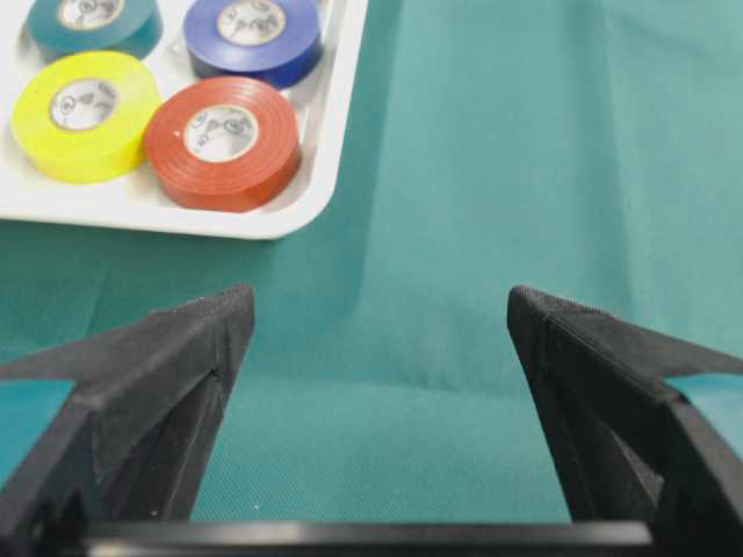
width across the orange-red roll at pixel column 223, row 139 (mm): 72
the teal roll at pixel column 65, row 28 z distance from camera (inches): 15.9
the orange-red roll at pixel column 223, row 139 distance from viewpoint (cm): 36.3
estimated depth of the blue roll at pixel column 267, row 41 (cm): 39.5
